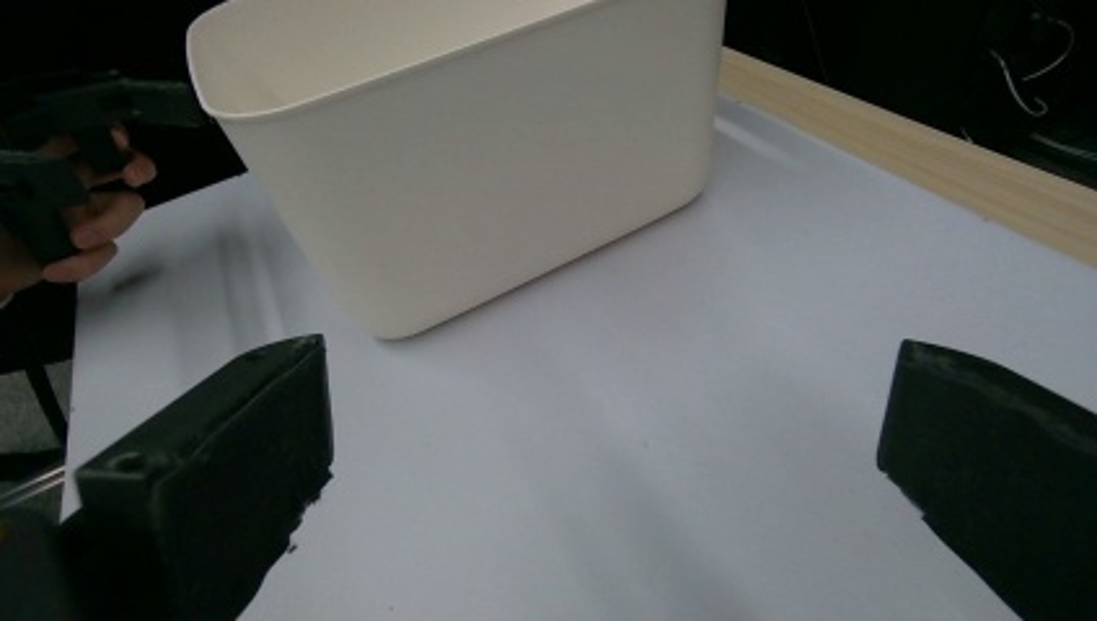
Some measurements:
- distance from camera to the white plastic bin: 24.8 cm
